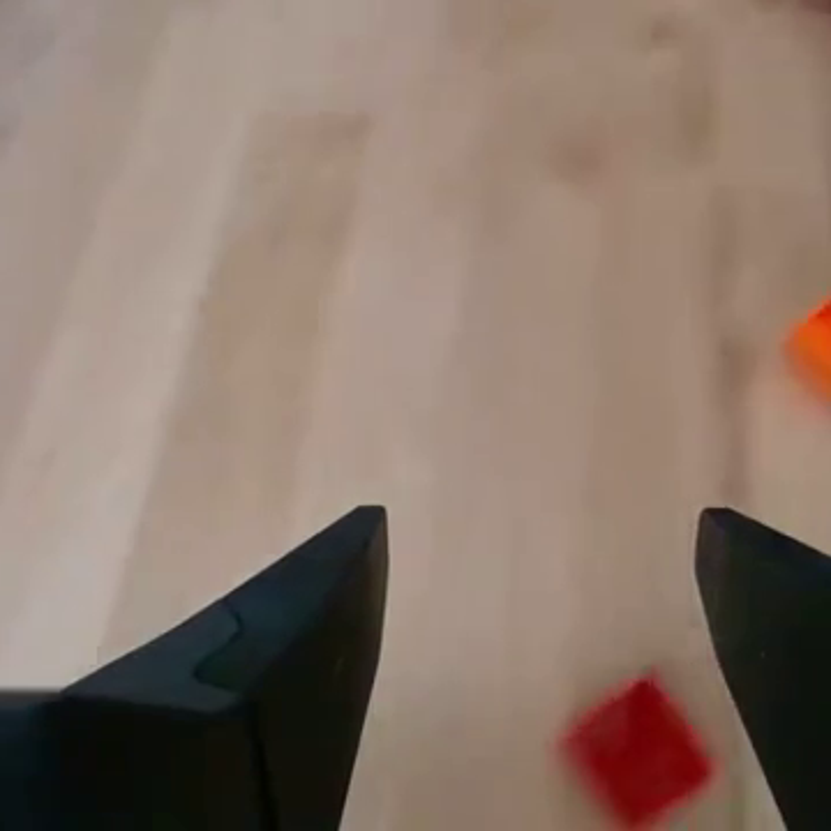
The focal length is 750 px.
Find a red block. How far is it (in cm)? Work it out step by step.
Position in the image: (638, 751)
Edges: (588, 790), (688, 720)
Size in pixels = sqrt((688 - 588)^2 + (790 - 720)^2) = 122 px
Physical size: about 3.3 cm
Depth = focal length * physical size / size in pixels = 750 * 3.3 / 122 = 20.3 cm
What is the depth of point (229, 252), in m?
0.278
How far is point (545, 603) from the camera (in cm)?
23.3
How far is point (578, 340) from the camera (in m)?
0.270
